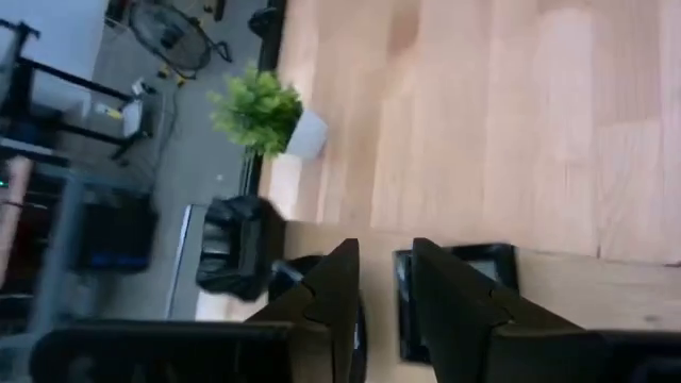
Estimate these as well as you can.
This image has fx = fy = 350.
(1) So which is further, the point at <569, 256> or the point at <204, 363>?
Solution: the point at <569, 256>
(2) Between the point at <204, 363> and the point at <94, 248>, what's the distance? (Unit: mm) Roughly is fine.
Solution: 3157 millimetres
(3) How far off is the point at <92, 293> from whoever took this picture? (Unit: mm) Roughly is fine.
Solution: 2997 millimetres
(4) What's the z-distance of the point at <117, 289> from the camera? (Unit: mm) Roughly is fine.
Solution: 2874 millimetres
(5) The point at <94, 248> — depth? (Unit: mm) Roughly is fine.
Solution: 2560 millimetres
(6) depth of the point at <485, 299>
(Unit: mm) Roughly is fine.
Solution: 67 millimetres
